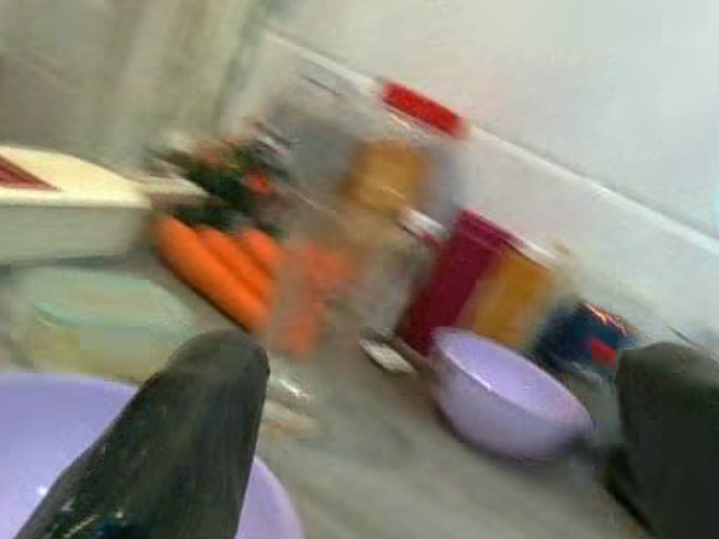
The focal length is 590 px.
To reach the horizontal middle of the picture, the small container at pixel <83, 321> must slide right.
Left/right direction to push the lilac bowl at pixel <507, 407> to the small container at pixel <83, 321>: left.
